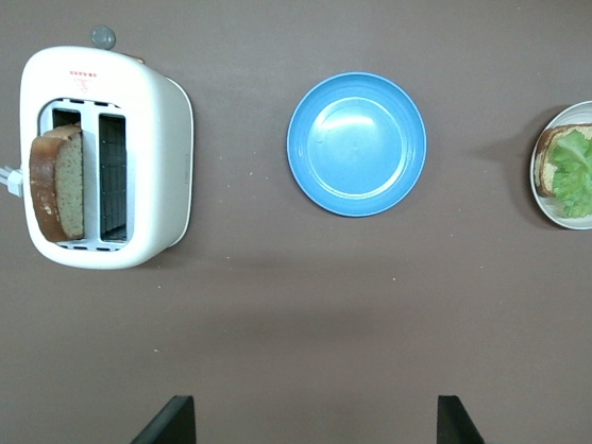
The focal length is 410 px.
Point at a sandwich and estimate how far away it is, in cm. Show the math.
Location: (575, 172)
Opposite edges: (574, 124), (585, 215)
Size in the image = sqrt((585 - 574)**2 + (215 - 124)**2) = 92 px
Actual size ~ 14.3 cm
Distance = focal length * actual size / size in the image = 410 * 14.3 / 92 = 63.7 cm
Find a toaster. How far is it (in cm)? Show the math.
Location: (133, 114)
Opposite edges: (106, 51), (106, 268)
Size in the image = 268 - 51 = 217 px
Actual size ~ 21.6 cm
Distance = focal length * actual size / size in the image = 410 * 21.6 / 217 = 40.8 cm
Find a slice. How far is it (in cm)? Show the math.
Location: (55, 161)
Opposite edges: (55, 128), (57, 241)
Size in the image = sqrt((57 - 55)**2 + (241 - 128)**2) = 113 px
Actual size ~ 10.5 cm
Distance = focal length * actual size / size in the image = 410 * 10.5 / 113 = 38.1 cm
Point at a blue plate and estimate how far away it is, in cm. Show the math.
Location: (357, 140)
Opposite edges: (356, 72), (356, 216)
Size in the image = 216 - 72 = 144 px
Actual size ~ 19.9 cm
Distance = focal length * actual size / size in the image = 410 * 19.9 / 144 = 56.7 cm
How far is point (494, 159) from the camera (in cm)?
63.9
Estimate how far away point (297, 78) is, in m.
0.572
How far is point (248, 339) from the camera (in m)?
0.641
